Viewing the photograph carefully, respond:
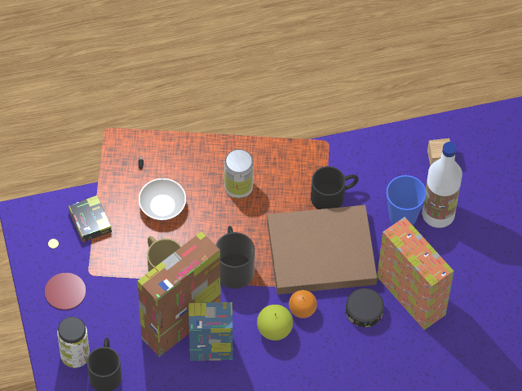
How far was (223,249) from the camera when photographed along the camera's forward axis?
17.048 feet

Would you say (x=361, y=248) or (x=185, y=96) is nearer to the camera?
(x=361, y=248)

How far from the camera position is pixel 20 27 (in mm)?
6275

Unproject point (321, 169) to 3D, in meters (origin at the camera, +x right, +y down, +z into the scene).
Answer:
(0.139, -0.059, 5.264)

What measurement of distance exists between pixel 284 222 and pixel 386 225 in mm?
239

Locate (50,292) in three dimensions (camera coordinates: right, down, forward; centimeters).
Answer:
(-47.4, 22.0, 517.9)

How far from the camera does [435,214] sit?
5.228 m

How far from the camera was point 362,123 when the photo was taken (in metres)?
6.140

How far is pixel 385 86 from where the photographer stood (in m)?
6.197

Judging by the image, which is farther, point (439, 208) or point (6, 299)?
point (6, 299)

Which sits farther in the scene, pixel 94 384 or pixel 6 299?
pixel 6 299

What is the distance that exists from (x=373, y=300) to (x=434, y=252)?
22.2 centimetres

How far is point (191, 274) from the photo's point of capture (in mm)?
4903

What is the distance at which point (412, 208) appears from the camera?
5296 mm

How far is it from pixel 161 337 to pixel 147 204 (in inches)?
15.28

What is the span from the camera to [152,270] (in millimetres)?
4894

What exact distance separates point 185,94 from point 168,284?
1.378 metres

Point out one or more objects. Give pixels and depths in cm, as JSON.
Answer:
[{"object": "mug", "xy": [236, 259], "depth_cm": 522.6}, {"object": "box", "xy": [321, 249], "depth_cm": 520.8}]
